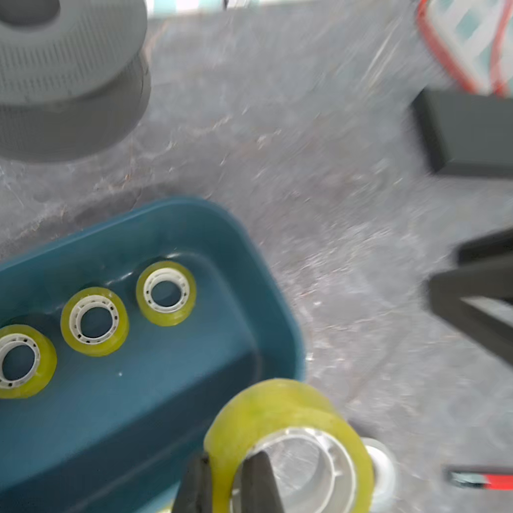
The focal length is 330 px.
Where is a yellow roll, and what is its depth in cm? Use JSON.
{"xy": [166, 270], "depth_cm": 27.4}
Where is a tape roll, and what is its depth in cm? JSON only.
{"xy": [15, 337], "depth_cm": 24.3}
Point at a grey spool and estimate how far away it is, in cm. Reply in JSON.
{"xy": [65, 130], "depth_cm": 31.7}
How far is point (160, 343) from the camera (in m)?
0.272
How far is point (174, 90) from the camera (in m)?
0.358
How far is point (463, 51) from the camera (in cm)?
51.1
